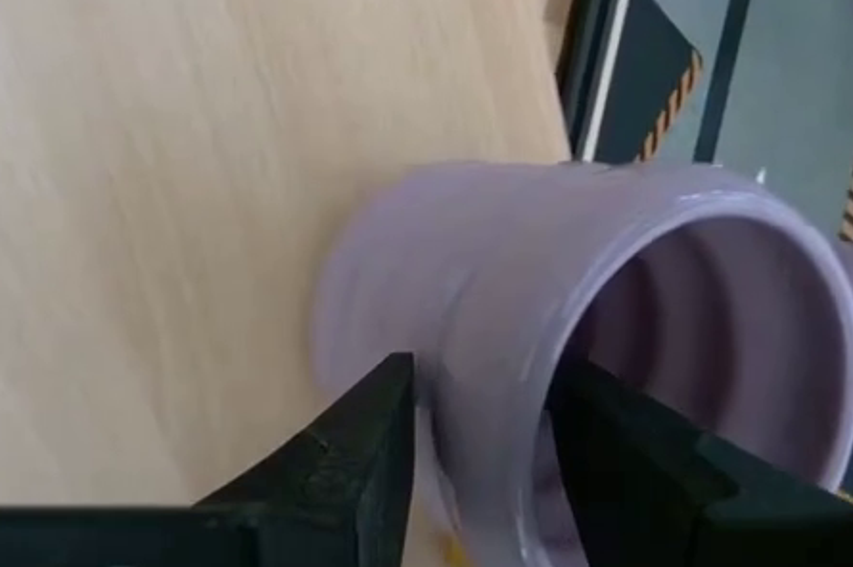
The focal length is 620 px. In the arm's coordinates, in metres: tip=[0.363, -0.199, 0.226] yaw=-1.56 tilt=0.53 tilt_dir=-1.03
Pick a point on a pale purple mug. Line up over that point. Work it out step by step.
Pale purple mug: at (432, 290)
Going straight down, the gripper lands at: (394, 331)
Error right in the image ~ -0.001 m
Error up in the image ~ 0.012 m
Image right, in the arm's axes = (cos(yaw), sin(yaw)) = (cos(-1.56), sin(-1.56)) = (0.011, -1.000)
Image up, in the arm's axes = (-sin(yaw), cos(yaw)) = (1.000, 0.011)
Move = error right * image right + error up * image up = -0.001 * (0.011, -1.000) + 0.012 * (1.000, 0.011) = (0.012, 0.001) m
New position = tip + move = (0.363, -0.199) + (0.012, 0.001) = (0.375, -0.198) m
Length of the move = sqrt(0.012**2 + 0.001**2) = 0.012 m
Lined up before the move (within 0.02 m)? 0.012 < 0.02, so yes
